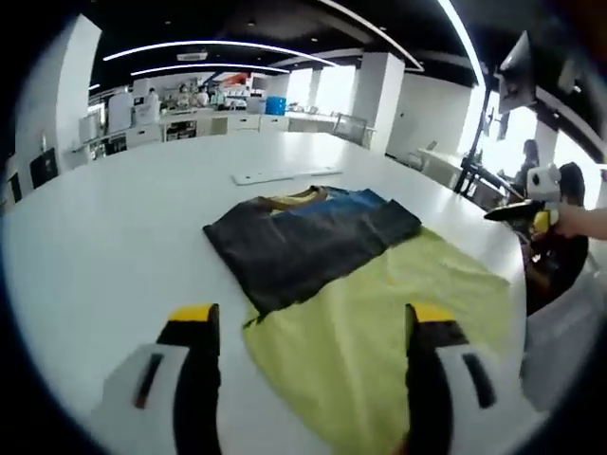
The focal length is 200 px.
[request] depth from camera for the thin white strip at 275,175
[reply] 0.446 metres
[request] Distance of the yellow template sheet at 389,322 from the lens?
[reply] 0.174 metres
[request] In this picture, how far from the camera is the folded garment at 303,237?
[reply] 0.264 metres
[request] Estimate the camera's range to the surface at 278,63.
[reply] 5.341 metres
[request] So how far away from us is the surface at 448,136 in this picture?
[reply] 3.616 metres
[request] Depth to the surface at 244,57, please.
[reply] 4.603 metres
